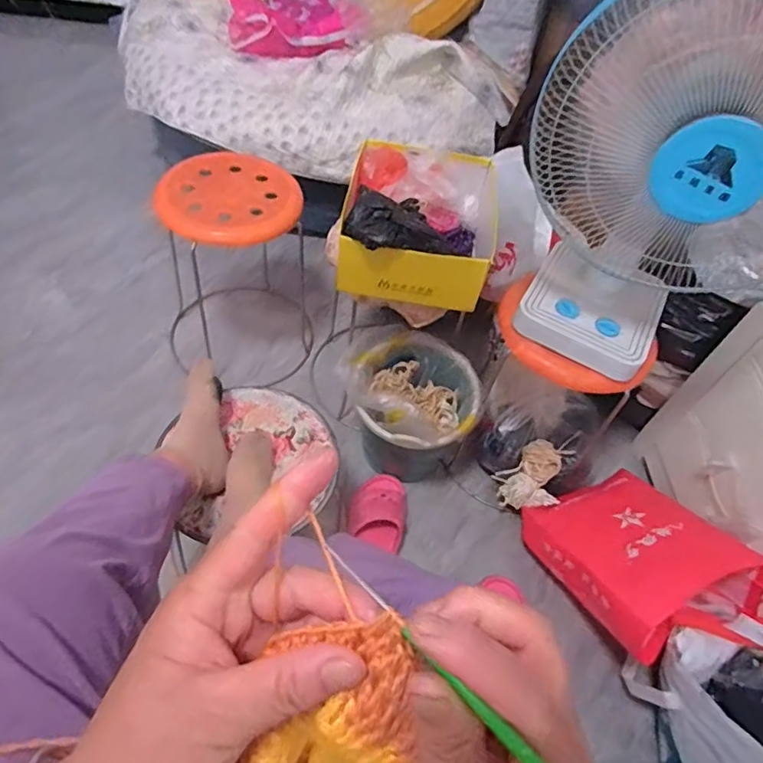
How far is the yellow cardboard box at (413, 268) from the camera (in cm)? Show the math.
Edges: (413, 146), (413, 305)
True size ≈ 27.5 cm
Apparent size = 305 - 146 = 159 px
Focal length ≈ 560 px
Depth = focal length · true size / apparent size = 560 · 27.5 / 159 = 96.9 cm
